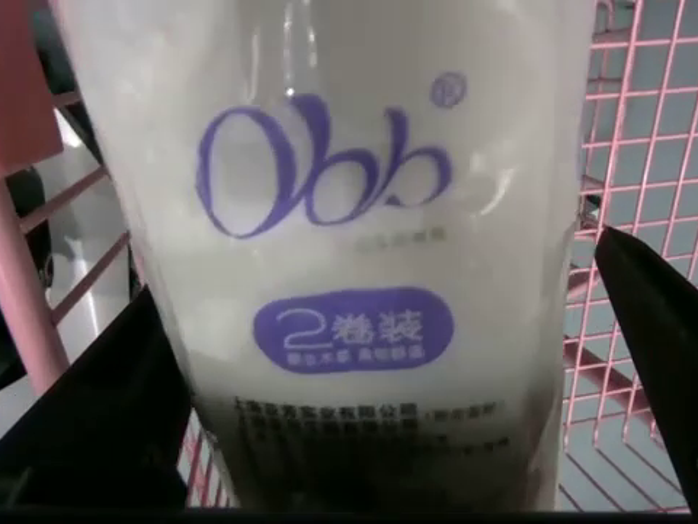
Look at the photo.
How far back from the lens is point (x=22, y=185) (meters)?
0.571 m
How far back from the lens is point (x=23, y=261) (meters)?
0.109 m
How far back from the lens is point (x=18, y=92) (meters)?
0.106 m
